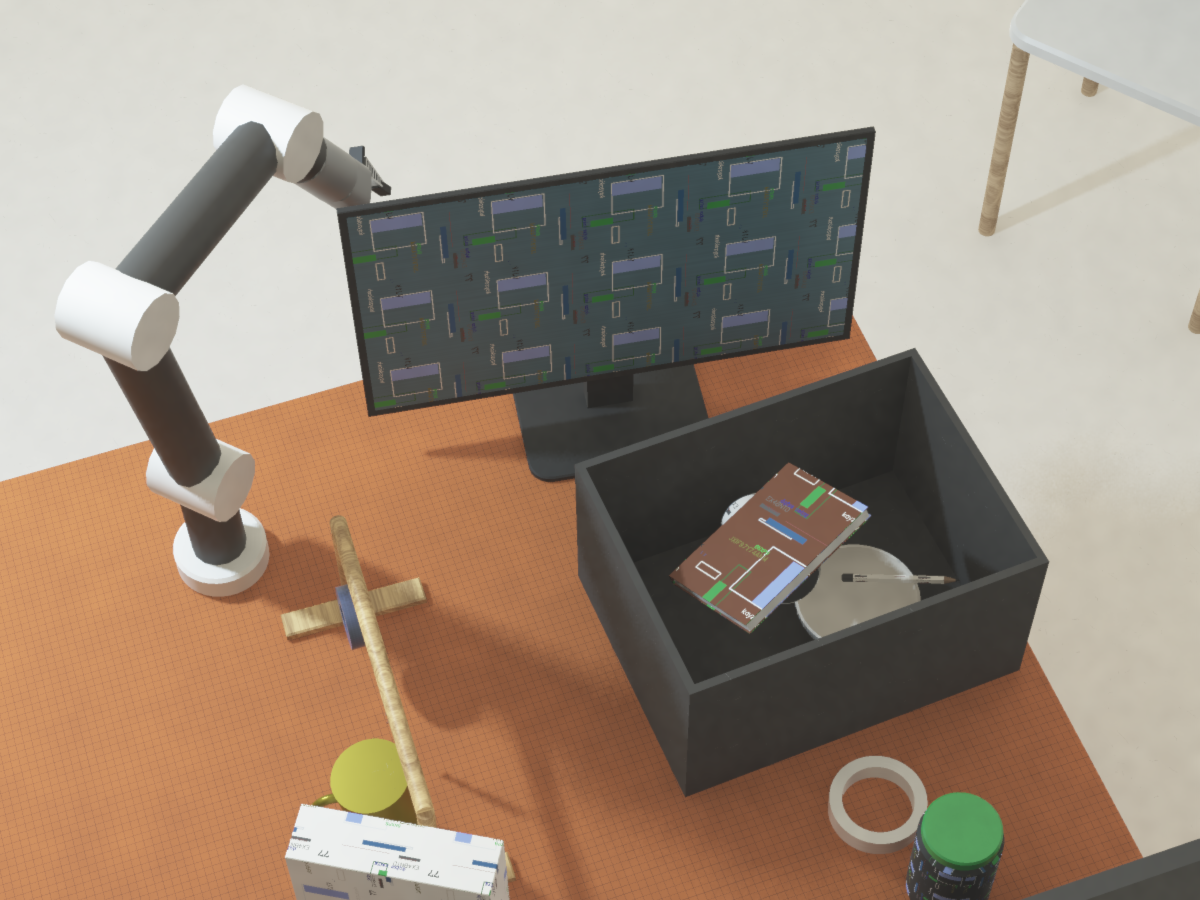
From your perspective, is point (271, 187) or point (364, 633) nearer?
point (364, 633)

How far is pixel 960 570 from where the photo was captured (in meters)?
2.576

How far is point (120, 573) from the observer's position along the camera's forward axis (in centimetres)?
261.3

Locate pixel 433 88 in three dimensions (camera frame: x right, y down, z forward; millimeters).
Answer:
(-292, -633, 4040)

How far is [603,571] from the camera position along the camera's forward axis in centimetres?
246.4

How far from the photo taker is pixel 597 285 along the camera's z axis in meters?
2.532

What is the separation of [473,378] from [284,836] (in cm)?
55.9

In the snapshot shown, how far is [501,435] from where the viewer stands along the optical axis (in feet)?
8.923

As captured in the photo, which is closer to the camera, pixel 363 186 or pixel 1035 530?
pixel 363 186

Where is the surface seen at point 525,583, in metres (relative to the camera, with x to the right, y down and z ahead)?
(-0.084, 0.150, 2.600)

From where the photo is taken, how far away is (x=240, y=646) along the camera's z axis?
2.556 metres

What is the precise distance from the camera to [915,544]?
8.601 ft

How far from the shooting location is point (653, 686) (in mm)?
2412

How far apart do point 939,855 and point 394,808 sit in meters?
0.536

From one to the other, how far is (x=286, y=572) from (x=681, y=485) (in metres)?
0.463

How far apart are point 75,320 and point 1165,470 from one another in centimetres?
195.4

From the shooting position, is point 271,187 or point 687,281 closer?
point 687,281
